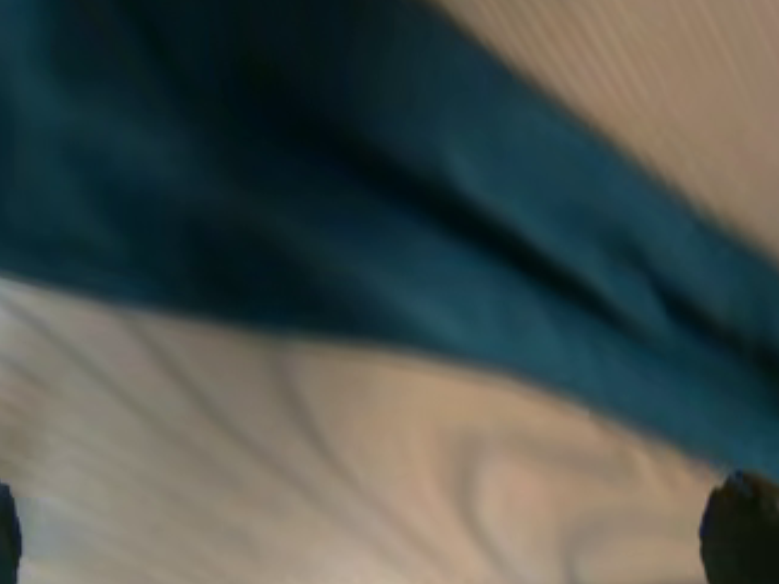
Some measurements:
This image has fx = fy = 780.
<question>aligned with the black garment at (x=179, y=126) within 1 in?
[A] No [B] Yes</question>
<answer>A</answer>
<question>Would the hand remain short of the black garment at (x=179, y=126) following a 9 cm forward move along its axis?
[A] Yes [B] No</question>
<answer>A</answer>
